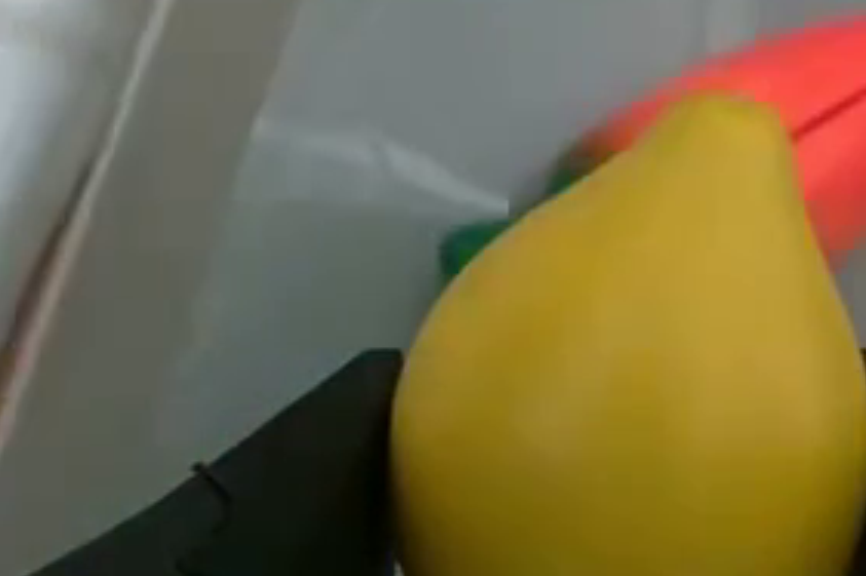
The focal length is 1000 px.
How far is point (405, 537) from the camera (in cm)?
8.3
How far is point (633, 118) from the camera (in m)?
0.14
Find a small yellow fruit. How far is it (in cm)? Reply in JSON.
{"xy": [633, 432], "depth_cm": 7.2}
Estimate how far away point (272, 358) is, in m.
0.16
